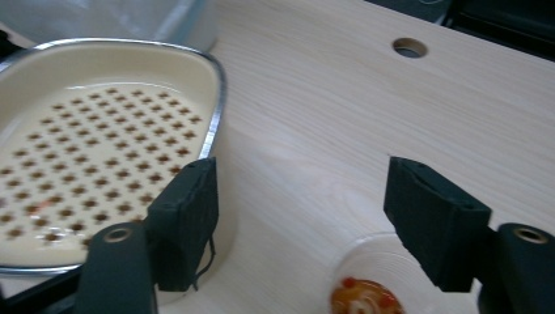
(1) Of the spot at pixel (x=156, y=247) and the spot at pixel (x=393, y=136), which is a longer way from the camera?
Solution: the spot at pixel (x=393, y=136)
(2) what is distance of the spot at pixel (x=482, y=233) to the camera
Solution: 68 millimeters
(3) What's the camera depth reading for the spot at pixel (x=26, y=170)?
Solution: 156 millimeters
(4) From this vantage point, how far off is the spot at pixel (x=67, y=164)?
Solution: 159 millimeters
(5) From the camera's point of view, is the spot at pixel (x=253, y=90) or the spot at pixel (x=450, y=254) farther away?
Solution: the spot at pixel (x=253, y=90)
